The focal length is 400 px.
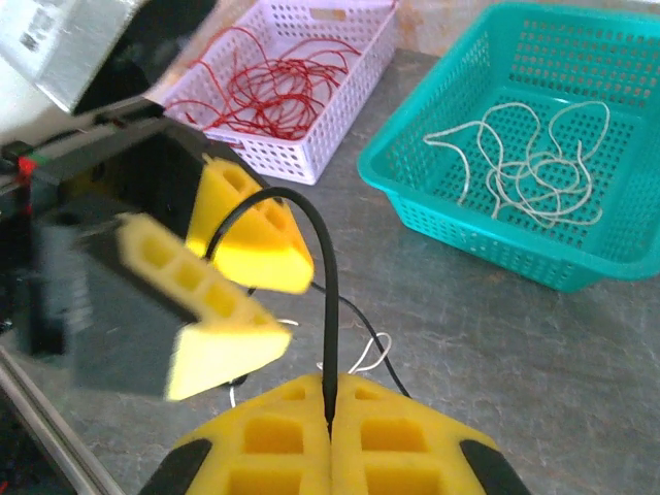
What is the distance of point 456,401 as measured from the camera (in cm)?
35.3

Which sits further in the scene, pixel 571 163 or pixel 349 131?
pixel 349 131

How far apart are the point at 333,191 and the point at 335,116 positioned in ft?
0.324

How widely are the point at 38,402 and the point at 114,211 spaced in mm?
429

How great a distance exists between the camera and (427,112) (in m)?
0.453

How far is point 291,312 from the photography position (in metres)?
0.430

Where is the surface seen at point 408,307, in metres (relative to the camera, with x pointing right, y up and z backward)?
(0.076, -0.065, -0.411)

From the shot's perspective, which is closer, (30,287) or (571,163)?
(30,287)

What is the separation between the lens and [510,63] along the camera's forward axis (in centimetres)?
54.8

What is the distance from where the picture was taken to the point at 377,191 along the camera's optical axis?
1.660ft

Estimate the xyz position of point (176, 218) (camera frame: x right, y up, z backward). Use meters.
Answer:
(-0.068, 0.011, -0.174)

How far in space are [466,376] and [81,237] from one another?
1.120 feet

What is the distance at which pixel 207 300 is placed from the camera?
11.8 centimetres

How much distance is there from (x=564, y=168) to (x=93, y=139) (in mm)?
489

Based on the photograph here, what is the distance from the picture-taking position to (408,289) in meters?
0.422

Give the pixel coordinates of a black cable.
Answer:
(326, 288)

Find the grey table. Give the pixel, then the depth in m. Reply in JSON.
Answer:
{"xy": [495, 340], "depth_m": 0.377}

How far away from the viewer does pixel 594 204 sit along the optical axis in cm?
43.6

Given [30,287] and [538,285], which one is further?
[538,285]
